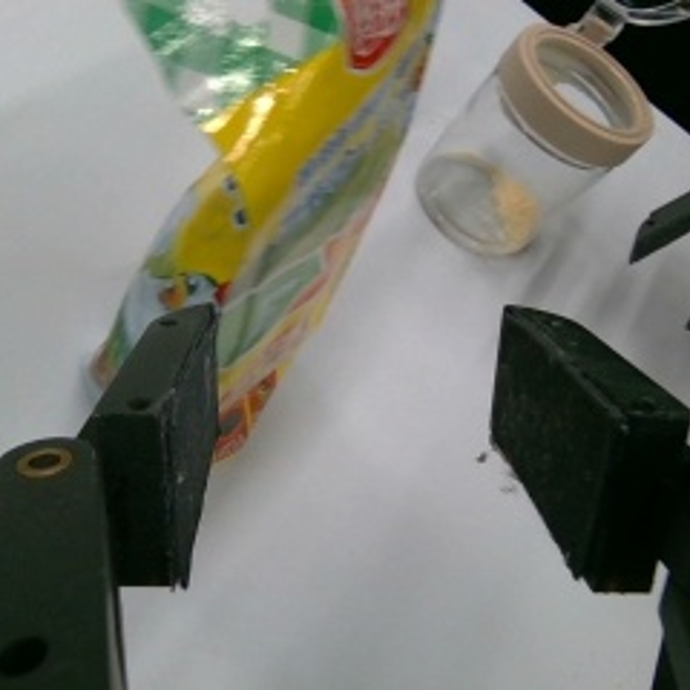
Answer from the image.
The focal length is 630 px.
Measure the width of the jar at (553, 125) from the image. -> approx. 7.0 cm
